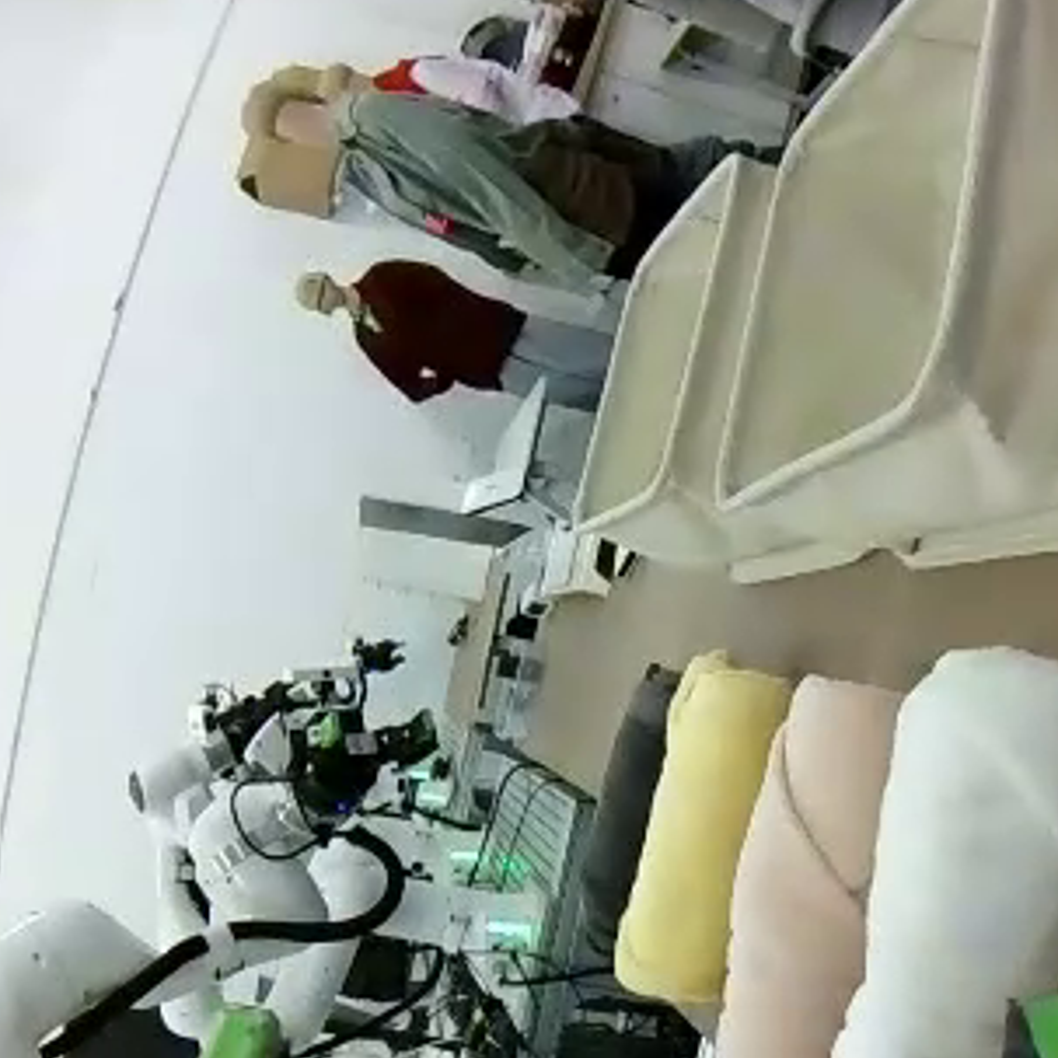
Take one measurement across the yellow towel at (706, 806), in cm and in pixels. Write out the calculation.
Physical span ≈ 20.6 cm
Edges: (661, 998), (738, 672)
Apparent span = √((738 − 661)² + (998 − 672)²) = 335 px
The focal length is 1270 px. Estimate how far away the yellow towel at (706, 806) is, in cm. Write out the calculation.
Distance = focal length × physical span ÷ apparent span = 1270 × 20.6 ÷ 335 = 78.1 cm
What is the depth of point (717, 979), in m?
0.768
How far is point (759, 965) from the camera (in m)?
0.592
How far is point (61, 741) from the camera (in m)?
4.386
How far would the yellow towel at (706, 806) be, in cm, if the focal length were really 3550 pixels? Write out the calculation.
Distance = focal length × physical span ÷ apparent span = 3550 × 20.6 ÷ 335 = 218.3 cm
